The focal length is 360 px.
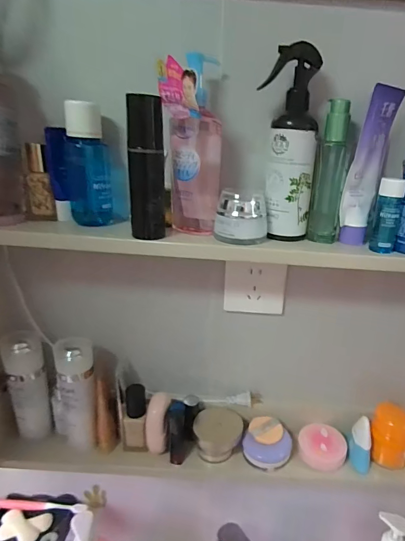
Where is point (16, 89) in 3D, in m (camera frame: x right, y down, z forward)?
(-0.203, -0.202, 0.441)

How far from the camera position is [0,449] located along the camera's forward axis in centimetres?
56.0

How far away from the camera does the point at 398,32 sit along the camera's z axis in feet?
1.414

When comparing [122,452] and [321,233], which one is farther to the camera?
[122,452]

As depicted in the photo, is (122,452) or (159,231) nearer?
(159,231)

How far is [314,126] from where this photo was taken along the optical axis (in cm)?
39.2

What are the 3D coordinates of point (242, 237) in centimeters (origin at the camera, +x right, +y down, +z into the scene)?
(4.9, -3.8, 41.1)

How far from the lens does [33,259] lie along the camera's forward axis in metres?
0.551

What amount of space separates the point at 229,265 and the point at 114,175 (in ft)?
0.602

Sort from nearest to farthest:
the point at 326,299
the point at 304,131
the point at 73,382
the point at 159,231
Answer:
the point at 304,131, the point at 159,231, the point at 73,382, the point at 326,299

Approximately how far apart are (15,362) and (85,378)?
0.102m

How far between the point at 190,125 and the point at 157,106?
4.5cm

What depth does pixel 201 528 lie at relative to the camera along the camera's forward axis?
0.692 m

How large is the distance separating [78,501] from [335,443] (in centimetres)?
50.2

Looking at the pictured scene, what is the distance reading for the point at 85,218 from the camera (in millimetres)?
471

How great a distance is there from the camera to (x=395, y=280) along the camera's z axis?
1.716ft

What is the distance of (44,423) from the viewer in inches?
22.73

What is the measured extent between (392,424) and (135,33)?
1.982ft

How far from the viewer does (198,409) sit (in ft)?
1.824

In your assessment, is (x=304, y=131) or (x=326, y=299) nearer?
(x=304, y=131)

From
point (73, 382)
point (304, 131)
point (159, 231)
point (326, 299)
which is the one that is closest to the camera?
point (304, 131)

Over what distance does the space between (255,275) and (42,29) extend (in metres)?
0.372

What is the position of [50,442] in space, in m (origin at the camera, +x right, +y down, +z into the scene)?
(-0.219, 0.256, 0.564)
